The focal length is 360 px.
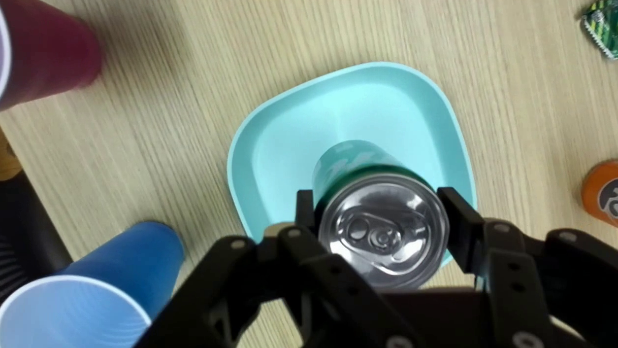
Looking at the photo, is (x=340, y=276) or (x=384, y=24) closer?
(x=340, y=276)

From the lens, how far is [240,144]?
0.287m

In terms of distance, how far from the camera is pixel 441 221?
0.144 meters

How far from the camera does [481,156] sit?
315mm

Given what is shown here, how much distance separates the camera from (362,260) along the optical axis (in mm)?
147

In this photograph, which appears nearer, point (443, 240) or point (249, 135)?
point (443, 240)

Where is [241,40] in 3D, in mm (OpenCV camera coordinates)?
(-53, -105, 285)

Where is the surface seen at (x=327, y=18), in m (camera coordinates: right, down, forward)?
(0.014, -0.122, 0.284)

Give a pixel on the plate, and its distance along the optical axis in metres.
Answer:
(356, 110), 0.299 metres

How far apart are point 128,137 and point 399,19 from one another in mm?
239

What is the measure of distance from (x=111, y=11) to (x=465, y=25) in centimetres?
27.6

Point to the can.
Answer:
(383,231)

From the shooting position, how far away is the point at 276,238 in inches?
4.88

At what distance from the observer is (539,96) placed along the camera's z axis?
30.4cm

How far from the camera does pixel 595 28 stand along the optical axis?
0.943 ft

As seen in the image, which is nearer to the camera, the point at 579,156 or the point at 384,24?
the point at 384,24

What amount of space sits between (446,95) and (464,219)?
7.55 inches

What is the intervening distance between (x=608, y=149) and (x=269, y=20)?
1.020 feet

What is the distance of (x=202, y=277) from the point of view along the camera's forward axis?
10.1cm
